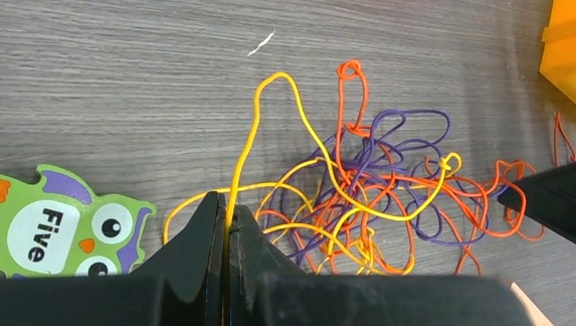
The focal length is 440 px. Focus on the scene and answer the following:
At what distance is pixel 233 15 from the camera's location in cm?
24.2

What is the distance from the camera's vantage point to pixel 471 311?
0.115 ft

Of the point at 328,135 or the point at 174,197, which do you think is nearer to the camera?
the point at 174,197

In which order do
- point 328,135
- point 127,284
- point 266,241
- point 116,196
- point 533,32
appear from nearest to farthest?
point 127,284
point 266,241
point 116,196
point 328,135
point 533,32

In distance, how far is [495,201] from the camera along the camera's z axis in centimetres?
35.6

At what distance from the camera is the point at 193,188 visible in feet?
0.725

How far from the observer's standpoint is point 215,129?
0.230m

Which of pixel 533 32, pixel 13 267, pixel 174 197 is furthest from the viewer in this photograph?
pixel 533 32

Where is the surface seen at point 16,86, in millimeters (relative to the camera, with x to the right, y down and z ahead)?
(-120, -34, 179)

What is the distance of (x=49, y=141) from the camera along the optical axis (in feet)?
0.605

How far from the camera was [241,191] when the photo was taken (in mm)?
236

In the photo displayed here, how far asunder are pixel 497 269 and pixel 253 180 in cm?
22.0

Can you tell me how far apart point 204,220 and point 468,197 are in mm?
260

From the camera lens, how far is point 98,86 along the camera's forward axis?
19.8 cm

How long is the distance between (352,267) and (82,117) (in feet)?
0.586

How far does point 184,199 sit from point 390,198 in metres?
0.138

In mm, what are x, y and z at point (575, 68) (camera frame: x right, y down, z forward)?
(225, -74, 368)

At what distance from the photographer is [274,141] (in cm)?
25.0

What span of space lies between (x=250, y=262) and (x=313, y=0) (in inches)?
8.79

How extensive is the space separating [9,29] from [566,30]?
41.7 centimetres

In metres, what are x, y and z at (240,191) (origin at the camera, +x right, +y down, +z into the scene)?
(-0.026, 0.015, 0.235)

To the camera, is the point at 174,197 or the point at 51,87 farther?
the point at 174,197

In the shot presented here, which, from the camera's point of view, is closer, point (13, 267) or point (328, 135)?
point (13, 267)
